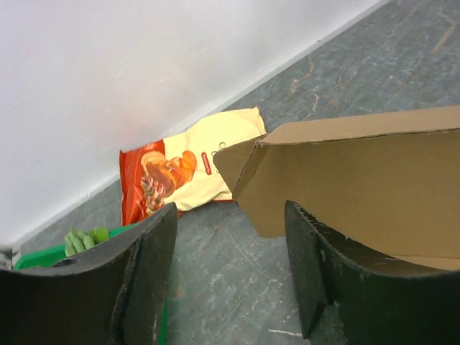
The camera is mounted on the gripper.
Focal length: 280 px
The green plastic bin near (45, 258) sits 40.9cm from the gripper's fingertips.
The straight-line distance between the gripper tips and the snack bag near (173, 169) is 32.1cm.
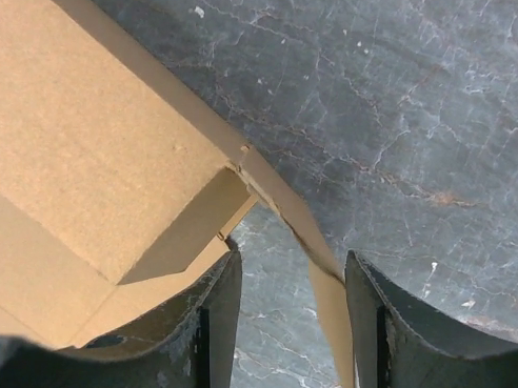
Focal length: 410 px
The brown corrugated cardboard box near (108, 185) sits 6.9cm from the gripper's fingertips.
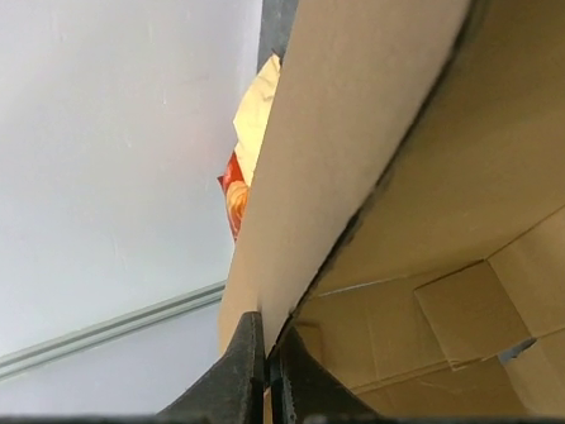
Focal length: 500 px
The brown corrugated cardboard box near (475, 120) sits 9.3cm from the gripper's fingertips.
